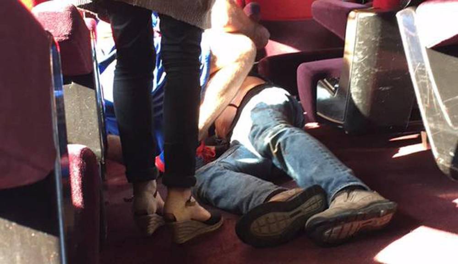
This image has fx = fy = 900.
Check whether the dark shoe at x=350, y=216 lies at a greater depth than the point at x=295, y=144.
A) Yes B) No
B)
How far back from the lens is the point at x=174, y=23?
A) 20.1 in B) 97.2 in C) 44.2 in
B)
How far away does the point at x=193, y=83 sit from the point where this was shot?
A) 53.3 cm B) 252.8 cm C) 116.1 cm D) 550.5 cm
B)
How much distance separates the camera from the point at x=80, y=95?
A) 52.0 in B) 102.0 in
B)
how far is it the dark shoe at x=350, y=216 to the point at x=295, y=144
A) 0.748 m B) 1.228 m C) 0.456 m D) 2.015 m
C)
